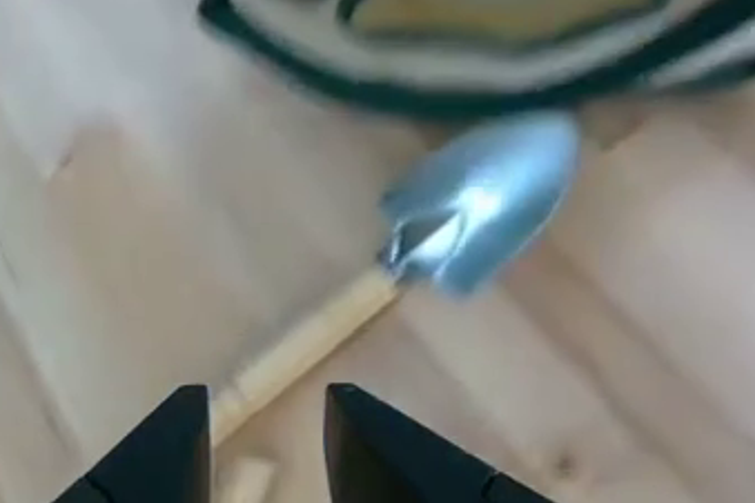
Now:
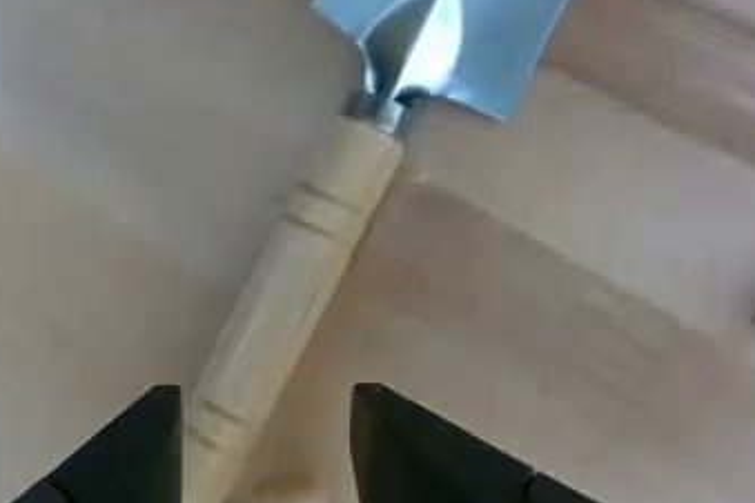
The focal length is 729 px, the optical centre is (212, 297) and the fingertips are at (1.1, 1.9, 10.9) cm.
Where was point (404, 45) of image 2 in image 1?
[423, 235]
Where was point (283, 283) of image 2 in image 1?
[299, 339]
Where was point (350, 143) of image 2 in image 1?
[370, 276]
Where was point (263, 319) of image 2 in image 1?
[280, 353]
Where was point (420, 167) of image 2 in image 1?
[404, 307]
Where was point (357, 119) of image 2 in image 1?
[379, 265]
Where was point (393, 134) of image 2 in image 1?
[395, 282]
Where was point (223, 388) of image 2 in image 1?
[244, 381]
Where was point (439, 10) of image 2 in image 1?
[452, 223]
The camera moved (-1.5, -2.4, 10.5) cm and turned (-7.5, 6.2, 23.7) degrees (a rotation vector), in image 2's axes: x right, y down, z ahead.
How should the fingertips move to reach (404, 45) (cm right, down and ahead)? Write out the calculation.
Same point in image 1: (423, 235)
Lens distortion: small
Corrected for the turn = (423, 235) rotated by (7.5, -6.2, -23.7) degrees = (284, 78)
Shift in x = 284 - 404 = -120 px
Pixels from centre = 284 - 212 = 72 px
Depth = (focal length · move right - pixels from centre · move ahead) / shift = (729 · (-1.5) - 72 · 10.5) / (-120) = (-1093.5 - 756) / (-120) = -1849.5 / (-120) = 15.4 cm
Right of the camera = (x - centre x) · depth / focal length = (404 - 212) · 15.4 / 729 = 4.1 cm
Down from the camera = (y - centre y) · depth / focal length = (45 - 297) · 15.4 / 729 = -5.3 cm
Offset = (right, down, depth) - fingertips = (4.1, -5.3, 15.4) - (1.1, 1.9, 10.9) = (3.0, -7.2, 4.5) cm
Would closing now pinch that exact spot? no
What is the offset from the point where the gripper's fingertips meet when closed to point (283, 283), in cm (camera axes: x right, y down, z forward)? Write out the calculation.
Same point in image 1: (299, 339)
Lens distortion: small
Corrected for the turn = (299, 339) rotated by (7.5, -6.2, -23.7) degrees = (212, 224)
Shift in x = 212 - 283 = -71 px
Pixels from centre = 212 - 212 = 0 px
Depth = (focal length · move right - pixels from centre · move ahead) / shift = (729 · (-1.5) - 0 · 10.5) / (-71) = (-1093.5 - 0) / (-71) = -1093.5 / (-71) = 15.4 cm
Right of the camera = (x - centre x) · depth / focal length = (283 - 212) · 15.4 / 729 = 1.5 cm
Down from the camera = (y - centre y) · depth / focal length = (283 - 297) · 15.4 / 729 = -0.3 cm
Offset = (right, down, depth) - fingertips = (1.5, -0.3, 15.4) - (1.1, 1.9, 10.9) = (0.4, -2.2, 4.5) cm
Would closing now pinch that exact spot? no
